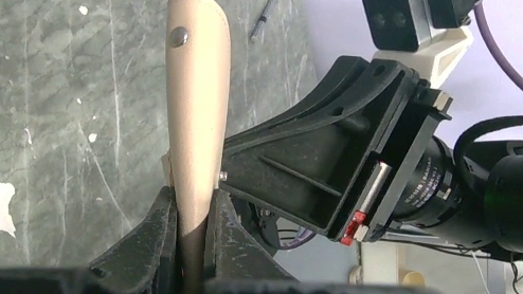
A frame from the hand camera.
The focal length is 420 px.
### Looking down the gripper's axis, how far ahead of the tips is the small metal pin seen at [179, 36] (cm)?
2.1

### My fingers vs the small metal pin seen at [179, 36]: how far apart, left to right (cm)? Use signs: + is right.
-1.3

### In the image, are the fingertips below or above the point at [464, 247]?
above

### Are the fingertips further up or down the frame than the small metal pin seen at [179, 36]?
down

